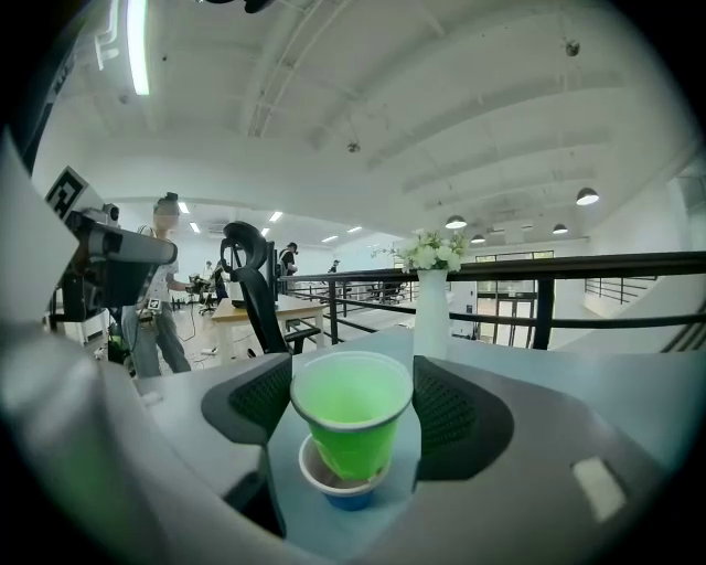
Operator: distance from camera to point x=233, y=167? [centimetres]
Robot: I'd estimate 194.3 centimetres.
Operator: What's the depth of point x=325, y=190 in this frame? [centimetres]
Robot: 310.4 centimetres from the camera.
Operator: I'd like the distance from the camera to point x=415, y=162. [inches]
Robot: Maybe 125.9 inches.
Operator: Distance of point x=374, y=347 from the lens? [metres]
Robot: I'd say 0.516 metres.
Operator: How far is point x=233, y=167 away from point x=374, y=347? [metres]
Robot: 3.057 metres or so.
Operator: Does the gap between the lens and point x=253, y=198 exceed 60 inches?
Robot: yes
